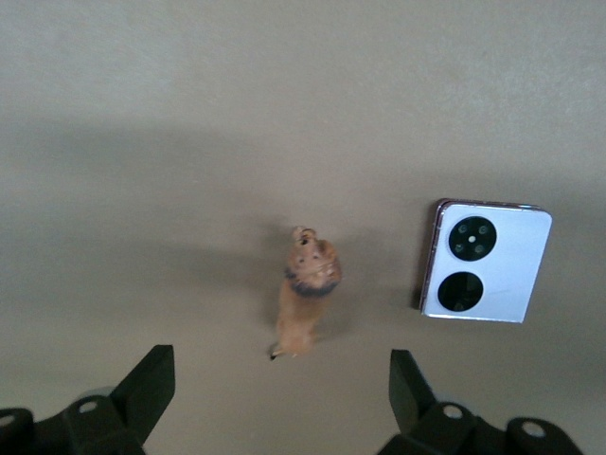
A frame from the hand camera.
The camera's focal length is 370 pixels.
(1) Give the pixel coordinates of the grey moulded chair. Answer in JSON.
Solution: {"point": null}
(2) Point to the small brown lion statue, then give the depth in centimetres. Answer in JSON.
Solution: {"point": [308, 294], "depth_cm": 19.9}
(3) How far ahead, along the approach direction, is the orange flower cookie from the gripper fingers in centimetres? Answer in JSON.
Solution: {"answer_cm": null}
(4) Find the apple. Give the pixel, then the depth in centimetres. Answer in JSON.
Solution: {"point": null, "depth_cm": null}
